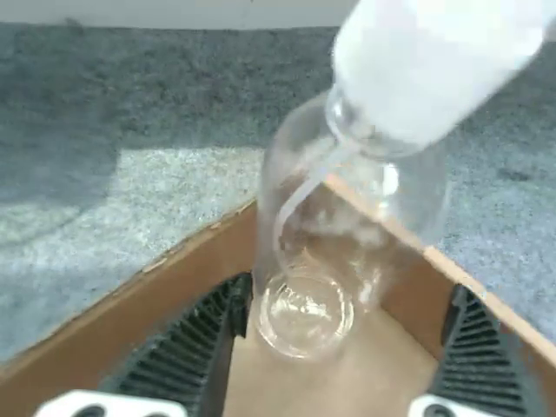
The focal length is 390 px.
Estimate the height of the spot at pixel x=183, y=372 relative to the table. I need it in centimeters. Measured up from the table, the spot at pixel x=183, y=372 is at 6 cm.
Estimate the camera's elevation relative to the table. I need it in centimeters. The lens's height over the table is 15 cm.
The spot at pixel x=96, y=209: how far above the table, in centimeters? The spot at pixel x=96, y=209 is 0 cm above the table.
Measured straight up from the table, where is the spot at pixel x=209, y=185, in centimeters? The spot at pixel x=209, y=185 is 0 cm above the table.
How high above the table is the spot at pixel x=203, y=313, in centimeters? Relative to the table, the height of the spot at pixel x=203, y=313 is 5 cm.
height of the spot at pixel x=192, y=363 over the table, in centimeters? Relative to the table, the height of the spot at pixel x=192, y=363 is 6 cm.
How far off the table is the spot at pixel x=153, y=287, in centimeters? Relative to the table, the height of the spot at pixel x=153, y=287 is 3 cm.
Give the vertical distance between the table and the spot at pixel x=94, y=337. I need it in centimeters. Measured up from the table, the spot at pixel x=94, y=337 is at 3 cm.
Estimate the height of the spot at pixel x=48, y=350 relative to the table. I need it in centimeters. The spot at pixel x=48, y=350 is 4 cm above the table.
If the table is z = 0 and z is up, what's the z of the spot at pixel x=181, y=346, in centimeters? The spot at pixel x=181, y=346 is 5 cm above the table.
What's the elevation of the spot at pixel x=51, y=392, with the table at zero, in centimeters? Relative to the table, the height of the spot at pixel x=51, y=392 is 2 cm.
